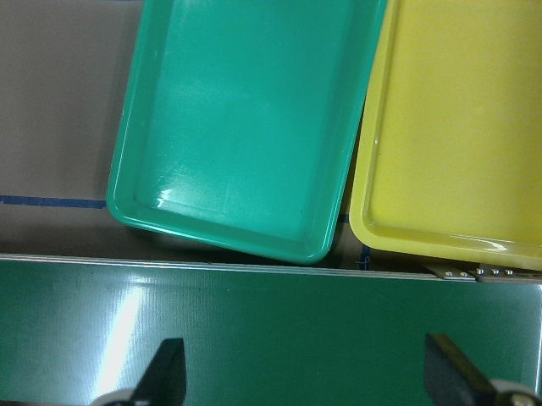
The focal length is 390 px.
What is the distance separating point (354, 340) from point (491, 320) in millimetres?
135

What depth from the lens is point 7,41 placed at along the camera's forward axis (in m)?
0.452

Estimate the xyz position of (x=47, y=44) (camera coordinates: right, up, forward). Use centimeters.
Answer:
(-25.9, 18.3, 45.0)

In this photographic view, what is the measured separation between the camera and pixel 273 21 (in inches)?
17.19

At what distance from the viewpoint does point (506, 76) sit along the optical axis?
432 mm

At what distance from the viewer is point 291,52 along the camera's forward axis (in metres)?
0.438

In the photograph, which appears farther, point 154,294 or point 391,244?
point 391,244

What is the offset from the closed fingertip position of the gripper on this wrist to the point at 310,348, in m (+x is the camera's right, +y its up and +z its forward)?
(0.025, -0.086, 0.228)

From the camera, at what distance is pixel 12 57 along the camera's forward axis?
0.452m

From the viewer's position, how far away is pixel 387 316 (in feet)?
1.263

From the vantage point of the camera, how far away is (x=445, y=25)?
43.1 cm

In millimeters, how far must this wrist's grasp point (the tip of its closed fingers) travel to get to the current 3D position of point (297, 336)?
240

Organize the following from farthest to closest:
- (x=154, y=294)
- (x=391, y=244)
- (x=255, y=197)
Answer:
(x=255, y=197)
(x=391, y=244)
(x=154, y=294)

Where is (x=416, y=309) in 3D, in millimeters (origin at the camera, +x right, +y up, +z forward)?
(140, -105, 384)

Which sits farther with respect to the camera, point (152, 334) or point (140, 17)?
point (140, 17)

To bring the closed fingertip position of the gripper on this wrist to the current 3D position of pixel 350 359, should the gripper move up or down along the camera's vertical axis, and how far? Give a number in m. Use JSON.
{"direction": "down", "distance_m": 0.096}

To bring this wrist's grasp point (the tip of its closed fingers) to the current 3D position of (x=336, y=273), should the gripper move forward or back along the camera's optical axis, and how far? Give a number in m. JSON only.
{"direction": "forward", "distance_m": 0.228}

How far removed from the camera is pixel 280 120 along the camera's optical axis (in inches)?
17.41

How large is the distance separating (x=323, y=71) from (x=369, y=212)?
16.6 centimetres

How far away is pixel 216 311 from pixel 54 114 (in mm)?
295

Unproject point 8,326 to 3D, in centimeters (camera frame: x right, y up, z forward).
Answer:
(-26.6, -12.5, 39.3)

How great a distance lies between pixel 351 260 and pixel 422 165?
0.439 ft

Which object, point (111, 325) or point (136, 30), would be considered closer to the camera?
point (111, 325)

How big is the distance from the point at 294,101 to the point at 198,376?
0.308 m

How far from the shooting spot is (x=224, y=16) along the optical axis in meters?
0.438

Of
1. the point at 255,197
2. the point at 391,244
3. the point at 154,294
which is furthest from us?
the point at 255,197

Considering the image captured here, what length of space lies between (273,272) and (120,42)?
1.022 ft
